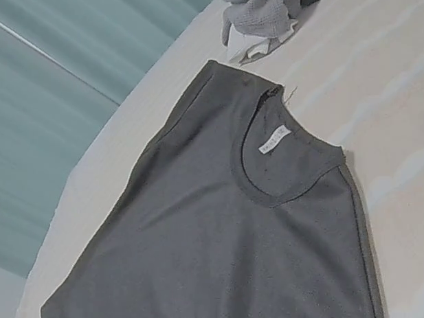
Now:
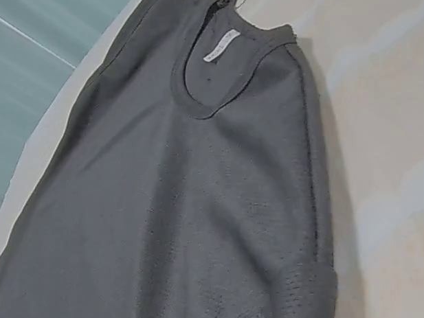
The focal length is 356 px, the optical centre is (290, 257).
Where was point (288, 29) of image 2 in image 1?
[339, 151]
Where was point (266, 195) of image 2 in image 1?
[323, 292]
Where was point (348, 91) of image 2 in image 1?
[380, 217]
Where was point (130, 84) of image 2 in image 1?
[188, 152]
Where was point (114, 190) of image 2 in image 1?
[187, 257]
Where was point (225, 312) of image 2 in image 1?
out of view
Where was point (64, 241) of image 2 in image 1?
[137, 291]
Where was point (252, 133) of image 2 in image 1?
[310, 240]
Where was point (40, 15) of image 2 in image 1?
[80, 52]
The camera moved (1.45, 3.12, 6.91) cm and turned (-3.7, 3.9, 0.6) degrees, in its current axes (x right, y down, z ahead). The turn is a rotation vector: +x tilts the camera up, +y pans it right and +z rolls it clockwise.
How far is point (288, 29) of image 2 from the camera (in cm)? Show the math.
Same point in image 1: (339, 151)
Lens distortion: too large to triangulate
Depth by eye ~ 17.3 cm
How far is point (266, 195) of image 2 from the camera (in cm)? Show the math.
Same point in image 1: (323, 292)
Lens distortion: small
With the camera's turn undone = (323, 292) rotated by (3.7, -3.9, -0.6) degrees = (299, 269)
Parallax in y = 269 - 195 = 74 px
Pixels from centre = 269 - 257 = 12 px
Depth = (focal length * move down - pixels from centre * move ahead) / parallax = (356 * 3.12 - 12 * 6.91) / 74 = (1110.72 - 82.92) / 74 = 1027.8 / 74 = 13.9 cm
